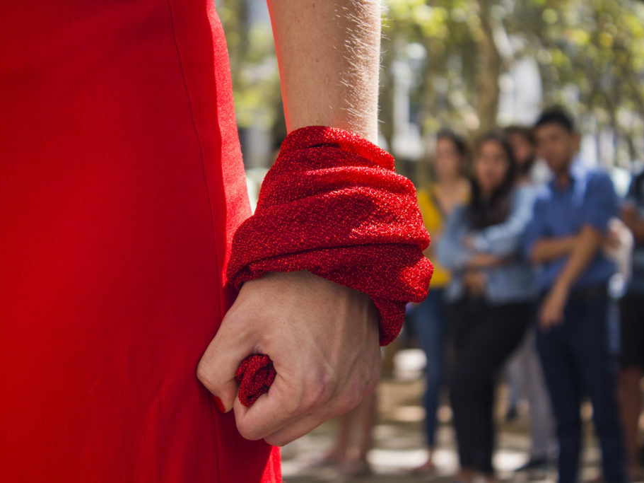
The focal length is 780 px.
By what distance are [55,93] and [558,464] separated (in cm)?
477

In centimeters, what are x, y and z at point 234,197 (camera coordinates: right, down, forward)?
(-11, -5, 94)

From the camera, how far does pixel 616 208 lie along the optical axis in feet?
16.3

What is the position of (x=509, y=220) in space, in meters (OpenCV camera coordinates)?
(1.29, -0.15, 5.36)

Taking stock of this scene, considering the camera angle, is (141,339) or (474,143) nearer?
(141,339)

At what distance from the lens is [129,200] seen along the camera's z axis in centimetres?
84

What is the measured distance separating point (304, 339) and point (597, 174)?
14.9ft

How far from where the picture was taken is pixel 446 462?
633 cm

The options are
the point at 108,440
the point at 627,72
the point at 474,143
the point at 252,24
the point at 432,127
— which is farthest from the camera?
the point at 252,24

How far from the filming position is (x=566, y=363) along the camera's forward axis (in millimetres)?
5021

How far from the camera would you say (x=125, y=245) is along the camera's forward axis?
2.71 ft

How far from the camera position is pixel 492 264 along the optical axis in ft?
17.1

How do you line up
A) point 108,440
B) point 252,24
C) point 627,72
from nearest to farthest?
point 108,440 → point 627,72 → point 252,24

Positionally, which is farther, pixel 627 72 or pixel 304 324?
pixel 627 72

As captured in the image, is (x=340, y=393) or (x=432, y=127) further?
(x=432, y=127)

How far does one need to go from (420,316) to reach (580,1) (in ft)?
24.5

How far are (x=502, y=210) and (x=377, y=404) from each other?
191 cm

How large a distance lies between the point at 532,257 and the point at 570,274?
1.32ft

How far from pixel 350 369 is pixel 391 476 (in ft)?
17.7

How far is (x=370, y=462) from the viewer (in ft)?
20.8

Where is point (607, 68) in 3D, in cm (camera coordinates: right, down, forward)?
(485, -293, 1328)

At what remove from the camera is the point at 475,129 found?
1148 cm

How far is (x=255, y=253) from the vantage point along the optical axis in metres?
0.82
